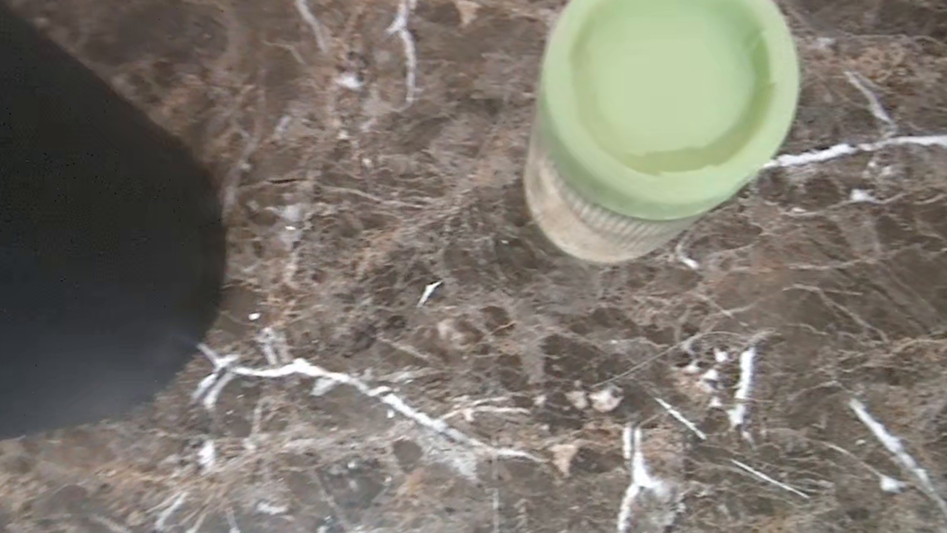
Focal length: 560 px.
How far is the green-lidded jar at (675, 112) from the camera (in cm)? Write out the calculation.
True size ~ 7.9 cm
Edges: (536, 91), (790, 131)
Apparent size = sqrt((790 - 536)**2 + (131 - 91)**2) = 257 px
Depth = focal length * true size / apparent size = 560 * 7.9 / 257 = 17.2 cm
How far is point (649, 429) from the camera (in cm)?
29.6
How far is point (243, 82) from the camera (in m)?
0.34
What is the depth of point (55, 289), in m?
0.20
